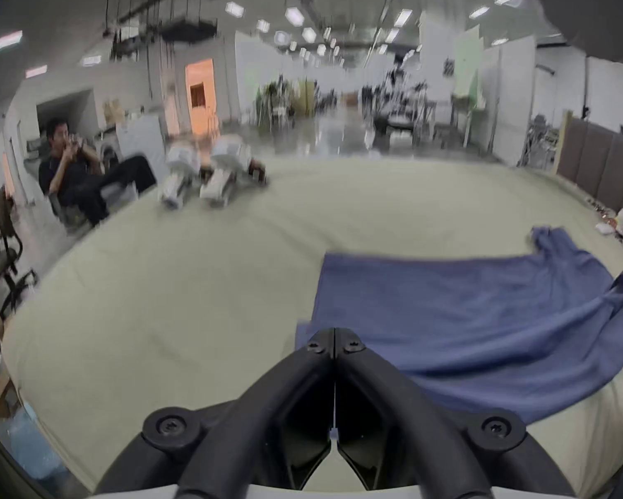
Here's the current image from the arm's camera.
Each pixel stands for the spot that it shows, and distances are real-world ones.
1. How far is it from the point at [428, 151] over to the point at [417, 248]? No need to be exact. Answer in a sentence.
It's about 304 cm.
2. What is the true 3D distance from the point at [474, 345] to the point at [425, 53]? No need to be exact. Tell me briefly.
Roughly 603 cm in a straight line.
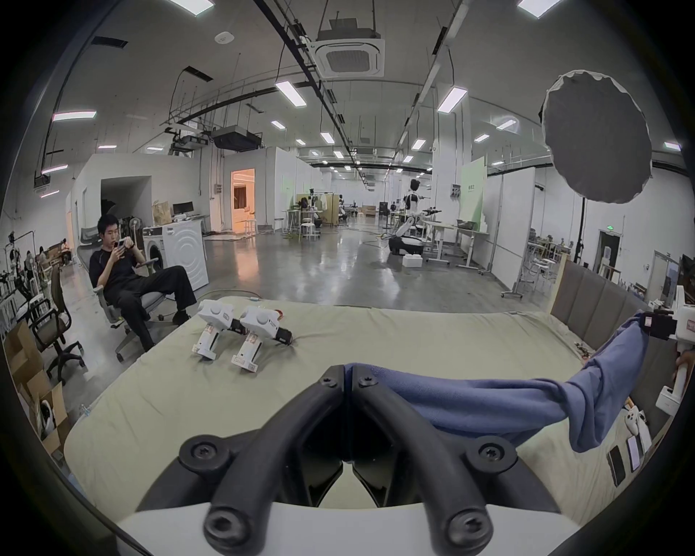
3. How far is it from the point at [306, 161] over to the point at [258, 421]? No need to be exact. Answer in a sentence.
It's about 775 cm.
4. What is the true 3D distance from the point at [278, 136] to the point at [183, 371]? No need to be exact. Tell me briefly.
Roughly 771 cm in a straight line.
